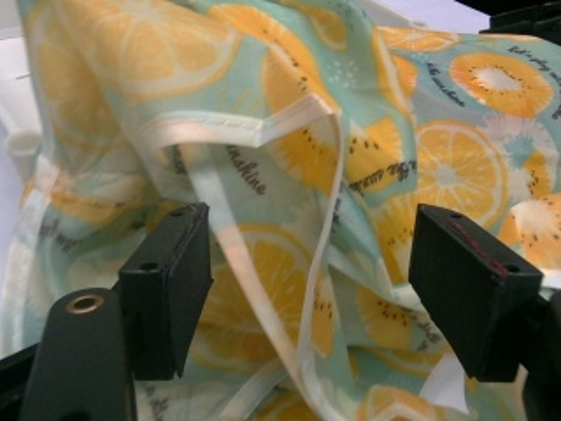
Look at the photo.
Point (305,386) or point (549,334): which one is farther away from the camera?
Point (305,386).
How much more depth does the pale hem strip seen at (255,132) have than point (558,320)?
1.7 inches.
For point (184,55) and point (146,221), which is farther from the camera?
Point (146,221).
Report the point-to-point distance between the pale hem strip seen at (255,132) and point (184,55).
1.1 inches.
